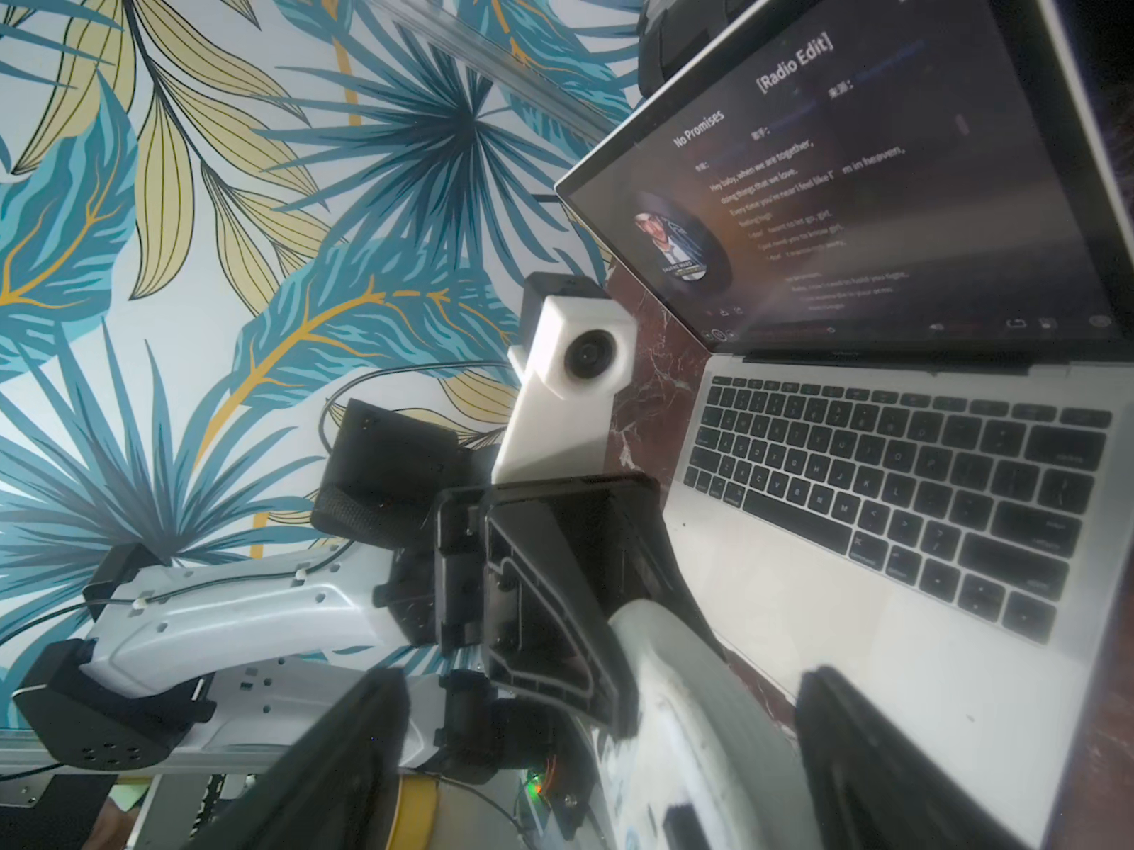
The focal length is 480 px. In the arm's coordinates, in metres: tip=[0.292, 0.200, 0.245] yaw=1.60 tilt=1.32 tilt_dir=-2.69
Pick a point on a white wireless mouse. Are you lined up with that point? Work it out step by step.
White wireless mouse: at (695, 722)
Where the gripper would land if it went straight down: (702, 702)
Error right in the picture ≈ 0.001 m
Error up in the picture ≈ -0.003 m
Picture right, in the arm's axes = (cos(yaw), sin(yaw)) = (cos(1.60), sin(1.60)) = (-0.029, 1.000)
Picture up, in the arm's axes = (-sin(yaw), cos(yaw)) = (-1.000, -0.029)
Move = error right · picture right + error up · picture up = 0.001 · (-0.029, 1.000) + (-0.003) · (-1.000, -0.029) = (0.003, 0.001) m
Goal = tip + move = (0.292, 0.200) + (0.003, 0.001) = (0.295, 0.201) m
Distance to move = √(0.003² + 0.001²) = 0.003 m
Lined up (within 0.02 m)? 0.003 < 0.02, so yes
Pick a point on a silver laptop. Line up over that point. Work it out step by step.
Silver laptop: at (884, 661)
Where the gripper would land if it went straight down: (702, 702)
Error right in the picture ≈ -0.069 m, after correcting for the viewing angle (in raw pixels, the point is right of the landing spot)
Error up in the picture ≈ 0.040 m
Picture right, in the arm's axes = (cos(yaw), sin(yaw)) = (cos(1.60), sin(1.60)) = (-0.029, 1.000)
Picture up, in the arm's axes = (-sin(yaw), cos(yaw)) = (-1.000, -0.029)
Move = error right · picture right + error up · picture up = -0.069 · (-0.029, 1.000) + 0.040 · (-1.000, -0.029) = (-0.038, -0.070) m
Goal = tip + move = (0.292, 0.200) + (-0.038, -0.070) = (0.254, 0.130) m
Distance to move = √((-0.038)² + (-0.070)²) = 0.080 m
Lined up to begin with (within 0.02 m)? 0.080 ≥ 0.02, so no
